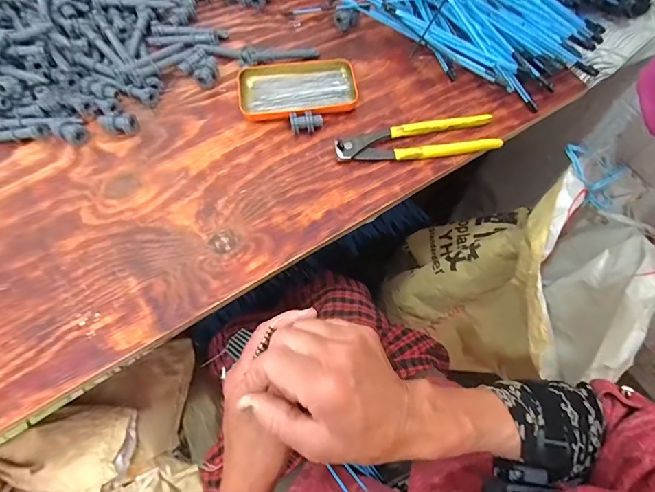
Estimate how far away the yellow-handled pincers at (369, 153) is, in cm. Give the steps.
Edges: (336, 158), (498, 138)
True size ≈ 19.6 cm
Size in pixels = √((498 - 336)² + (158 - 138)²) = 163 px
Focal length ≈ 380 px
Depth = focal length × true size / size in pixels = 380 × 19.6 / 163 = 45.7 cm
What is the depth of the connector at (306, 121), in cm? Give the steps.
Edges: (290, 124), (323, 120)
True size ≈ 4.1 cm
Size in pixels = √((323 - 290)² + (124 - 120)²) = 33 px
Depth = focal length × true size / size in pixels = 380 × 4.1 / 33 = 47.2 cm
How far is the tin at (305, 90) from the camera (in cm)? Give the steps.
Edges: (238, 96), (356, 82)
True size ≈ 14.9 cm
Size in pixels = √((356 - 238)² + (96 - 82)²) = 119 px
Depth = focal length × true size / size in pixels = 380 × 14.9 / 119 = 47.6 cm
